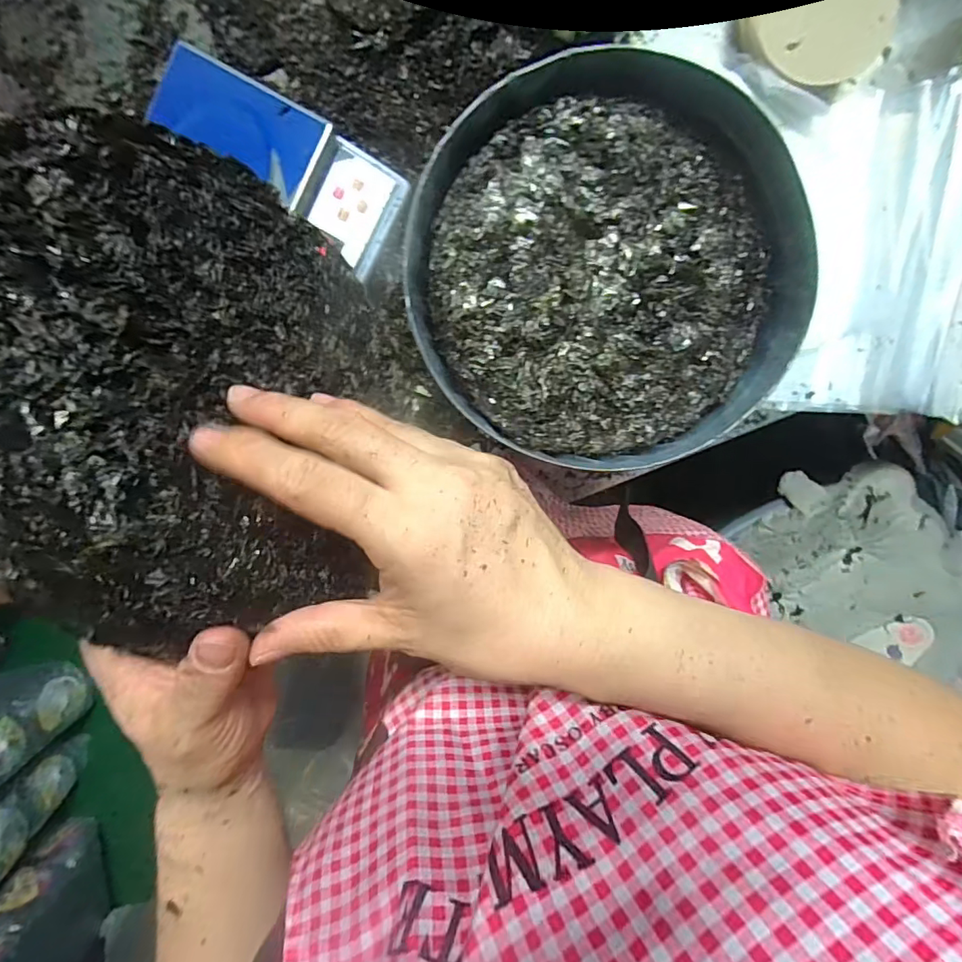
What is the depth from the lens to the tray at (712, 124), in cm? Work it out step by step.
Edge pixels: (610, 45), (610, 472)
True size parallel to the image plane ≈ 25.2 cm
Size in the image = 472 − 45 = 427 px
Focal length ≈ 520 px
Distance = focal length × true size / size in the image = 520 × 25.2 / 427 = 30.7 cm
